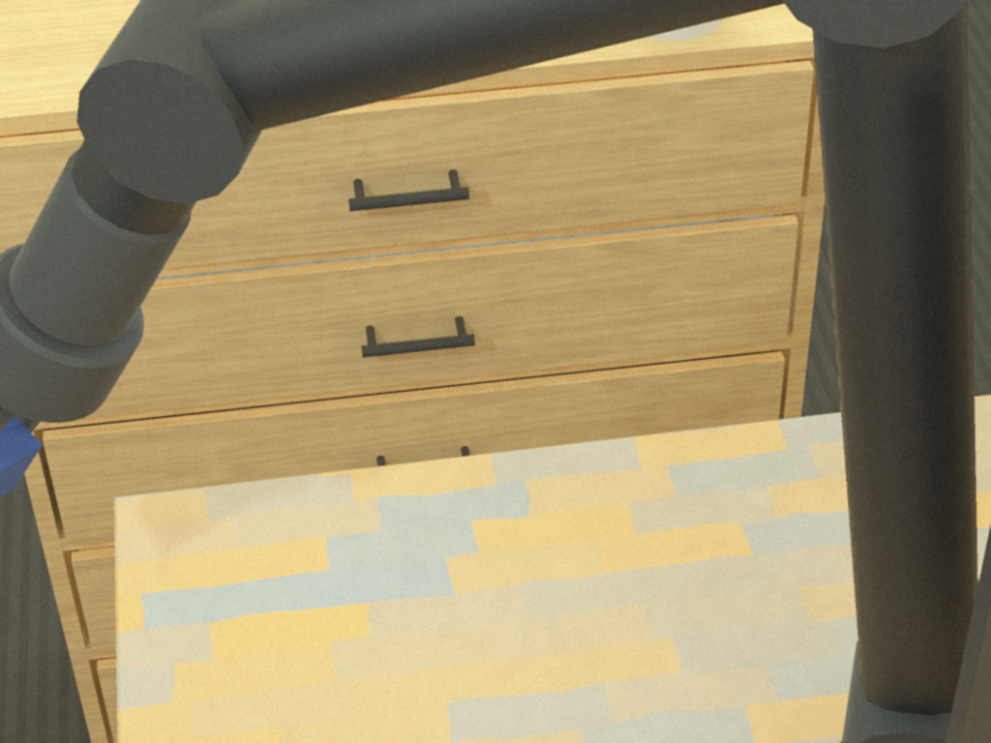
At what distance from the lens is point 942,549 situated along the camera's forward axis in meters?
0.921

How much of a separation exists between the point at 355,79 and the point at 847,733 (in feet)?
1.358

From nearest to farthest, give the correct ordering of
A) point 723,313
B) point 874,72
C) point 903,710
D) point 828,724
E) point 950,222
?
point 874,72, point 950,222, point 903,710, point 828,724, point 723,313

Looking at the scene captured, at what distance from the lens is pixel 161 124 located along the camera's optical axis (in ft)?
2.856

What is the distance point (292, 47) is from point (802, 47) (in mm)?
971

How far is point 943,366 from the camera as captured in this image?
0.852 metres

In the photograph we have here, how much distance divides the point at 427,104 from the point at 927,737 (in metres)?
0.870

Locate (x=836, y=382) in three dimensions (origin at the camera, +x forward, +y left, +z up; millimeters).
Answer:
(2658, -435, -14)

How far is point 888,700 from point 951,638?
53mm

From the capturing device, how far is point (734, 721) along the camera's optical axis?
1.162 metres

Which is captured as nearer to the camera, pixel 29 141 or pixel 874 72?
pixel 874 72

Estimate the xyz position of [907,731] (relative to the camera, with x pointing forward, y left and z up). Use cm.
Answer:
(98.5, -19.5, -17.1)

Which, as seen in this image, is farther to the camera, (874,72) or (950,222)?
(950,222)

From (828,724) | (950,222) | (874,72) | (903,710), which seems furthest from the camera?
(828,724)

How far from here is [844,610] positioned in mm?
1219

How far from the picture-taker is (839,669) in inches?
46.74

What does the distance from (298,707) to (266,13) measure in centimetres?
46.8

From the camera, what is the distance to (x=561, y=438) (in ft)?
6.548

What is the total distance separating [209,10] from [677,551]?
0.515 meters

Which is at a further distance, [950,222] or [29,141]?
[29,141]

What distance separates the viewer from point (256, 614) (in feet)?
4.024

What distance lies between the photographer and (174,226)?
3.081ft

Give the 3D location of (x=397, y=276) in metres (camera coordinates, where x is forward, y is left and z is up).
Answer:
(1.832, 0.086, 0.084)
